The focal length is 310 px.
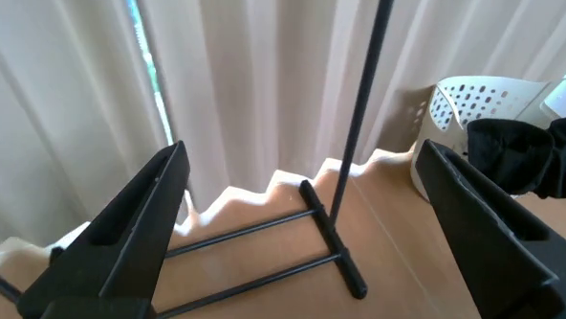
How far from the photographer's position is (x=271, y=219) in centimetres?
100.6

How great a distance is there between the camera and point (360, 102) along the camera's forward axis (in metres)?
0.602

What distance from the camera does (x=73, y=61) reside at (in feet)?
1.962

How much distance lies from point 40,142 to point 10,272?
1.503 ft

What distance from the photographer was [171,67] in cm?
62.7

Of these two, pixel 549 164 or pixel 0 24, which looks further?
pixel 549 164

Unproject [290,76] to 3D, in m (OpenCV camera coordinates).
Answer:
(0.019, -0.215, 0.811)

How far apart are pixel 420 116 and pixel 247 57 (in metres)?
0.675

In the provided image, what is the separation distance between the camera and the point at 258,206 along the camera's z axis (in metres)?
1.038

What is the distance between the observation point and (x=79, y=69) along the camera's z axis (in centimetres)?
61.4

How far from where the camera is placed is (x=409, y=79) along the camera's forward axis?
3.143ft

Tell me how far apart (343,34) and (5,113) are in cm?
72.2

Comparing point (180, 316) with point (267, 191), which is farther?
point (267, 191)

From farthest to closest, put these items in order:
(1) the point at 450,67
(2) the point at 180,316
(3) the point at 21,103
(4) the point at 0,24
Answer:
(1) the point at 450,67 > (2) the point at 180,316 > (3) the point at 21,103 > (4) the point at 0,24

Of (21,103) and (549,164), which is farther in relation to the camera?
(549,164)

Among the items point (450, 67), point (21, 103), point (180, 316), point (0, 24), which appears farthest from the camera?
point (450, 67)

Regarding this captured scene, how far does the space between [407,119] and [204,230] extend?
0.768 metres

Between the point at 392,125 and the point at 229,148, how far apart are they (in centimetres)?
57.7

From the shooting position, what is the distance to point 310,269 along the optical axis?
88.9 cm

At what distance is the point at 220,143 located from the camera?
0.871 m

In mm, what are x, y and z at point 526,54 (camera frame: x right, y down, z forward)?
(786, -340, 1007)

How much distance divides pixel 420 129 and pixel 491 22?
14.78 inches

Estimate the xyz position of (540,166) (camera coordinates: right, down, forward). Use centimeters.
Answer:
(61.8, 1.6, 74.4)
